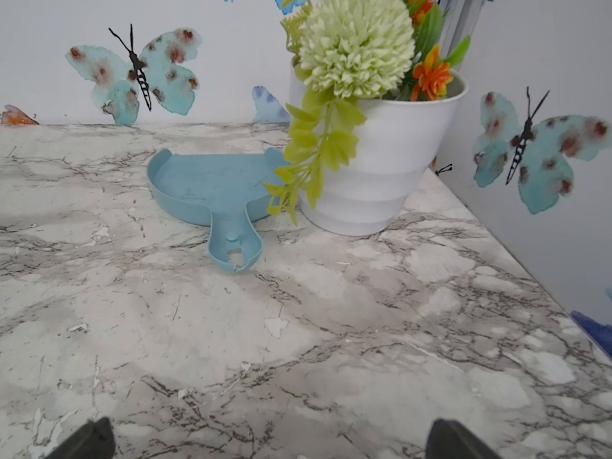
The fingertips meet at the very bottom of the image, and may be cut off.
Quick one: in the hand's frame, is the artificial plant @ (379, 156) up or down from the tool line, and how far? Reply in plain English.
The artificial plant @ (379, 156) is 1.4 inches up.

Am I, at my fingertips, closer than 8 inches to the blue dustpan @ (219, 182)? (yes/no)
No

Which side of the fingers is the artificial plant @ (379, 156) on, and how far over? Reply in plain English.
Estimate: 3.0 inches to the right.

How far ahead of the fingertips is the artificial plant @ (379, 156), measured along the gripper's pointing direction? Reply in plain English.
It's 6.7 inches.

